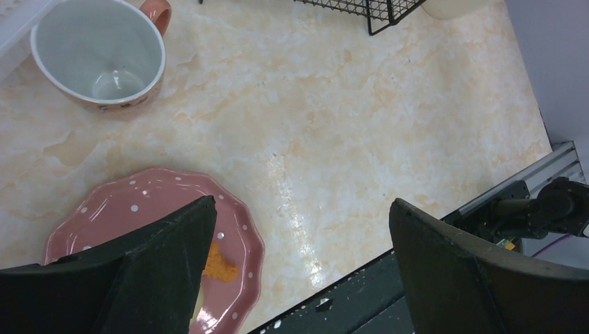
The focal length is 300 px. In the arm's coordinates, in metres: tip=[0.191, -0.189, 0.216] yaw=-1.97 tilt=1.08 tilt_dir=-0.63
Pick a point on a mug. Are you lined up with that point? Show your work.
Mug: at (96, 42)
Going straight down, the gripper lands at: (227, 211)
Error right in the image: about -0.126 m
Error up in the image: about 0.139 m
Image right, in the arm's axes = (cos(yaw), sin(yaw)) = (cos(-1.97), sin(-1.97)) = (-0.389, -0.921)
Image up, in the arm's axes = (-sin(yaw), cos(yaw)) = (0.921, -0.389)
Move = error right * image right + error up * image up = -0.126 * (-0.389, -0.921) + 0.139 * (0.921, -0.389) = (0.177, 0.062) m
Goal = tip + move = (0.191, -0.189) + (0.177, 0.062) = (0.368, -0.127) m
Length of the move = sqrt(0.177^2 + 0.062^2) = 0.188 m
Lined up (within 0.02 m)? 0.188 >= 0.02, so no
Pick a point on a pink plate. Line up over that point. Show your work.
Pink plate: at (135, 200)
Going straight down, the gripper lands at: (227, 211)
Error right in the image: about -0.089 m
Error up in the image: about 0.010 m
Image right, in the arm's axes = (cos(yaw), sin(yaw)) = (cos(-1.97), sin(-1.97)) = (-0.389, -0.921)
Image up, in the arm's axes = (-sin(yaw), cos(yaw)) = (0.921, -0.389)
Move = error right * image right + error up * image up = -0.089 * (-0.389, -0.921) + 0.010 * (0.921, -0.389) = (0.044, 0.078) m
Goal = tip + move = (0.191, -0.189) + (0.044, 0.078) = (0.235, -0.111) m
Length of the move = sqrt(0.044^2 + 0.078^2) = 0.090 m
Lined up before moving (within 0.02 m)? 0.090 >= 0.02, so no
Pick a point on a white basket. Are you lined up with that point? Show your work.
White basket: at (21, 17)
Going straight down, the gripper lands at: (227, 211)
Error right in the image: about -0.157 m
Error up in the image: about 0.122 m
Image right, in the arm's axes = (cos(yaw), sin(yaw)) = (cos(-1.97), sin(-1.97)) = (-0.389, -0.921)
Image up, in the arm's axes = (-sin(yaw), cos(yaw)) = (0.921, -0.389)
Move = error right * image right + error up * image up = -0.157 * (-0.389, -0.921) + 0.122 * (0.921, -0.389) = (0.173, 0.097) m
Goal = tip + move = (0.191, -0.189) + (0.173, 0.097) = (0.364, -0.092) m
Length of the move = sqrt(0.173^2 + 0.097^2) = 0.198 m
Lined up (within 0.02 m)? 0.198 >= 0.02, so no
